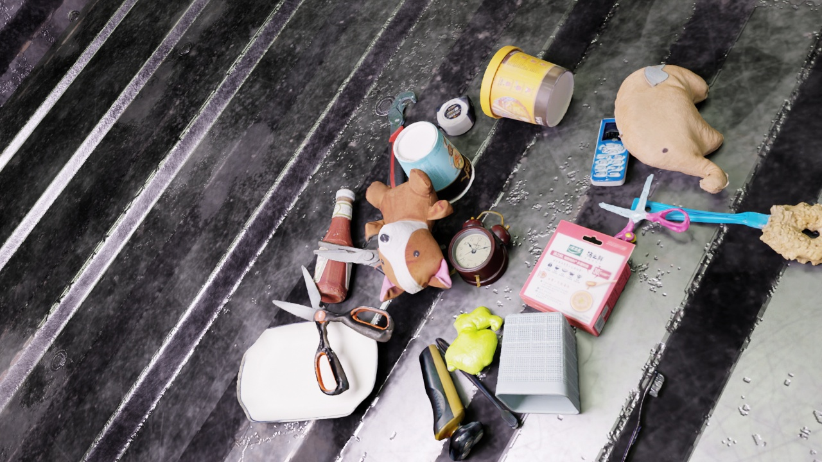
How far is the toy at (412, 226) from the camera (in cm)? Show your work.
Opposite edges: (411, 169), (411, 293)
Physical size across the view ≈ 18.9 cm
Apparent size = 293 - 169 = 124 px
Focal length ≈ 590 px
Distance from the camera = focal length · physical size / apparent size = 590 · 18.9 / 124 = 89.9 cm
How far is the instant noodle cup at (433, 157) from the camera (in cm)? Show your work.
Opposite edges: (401, 129), (463, 196)
Physical size across the view ≈ 15.0 cm
Apparent size = √((463 - 401)² + (196 - 129)²) = 91 px
Distance from the camera = focal length · physical size / apparent size = 590 · 15.0 / 91 = 97.3 cm
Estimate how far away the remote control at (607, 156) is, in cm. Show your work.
Opposite edges: (614, 118), (603, 186)
Physical size across the view ≈ 10.4 cm
Apparent size = √((614 - 603)² + (186 - 118)²) = 69 px
Distance from the camera = focal length · physical size / apparent size = 590 · 10.4 / 69 = 88.9 cm
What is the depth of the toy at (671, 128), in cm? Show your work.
Opposite edges: (628, 75), (727, 186)
Physical size across the view ≈ 20.7 cm
Apparent size = √((727 - 628)² + (186 - 75)²) = 149 px
Distance from the camera = focal length · physical size / apparent size = 590 · 20.7 / 149 = 82.0 cm
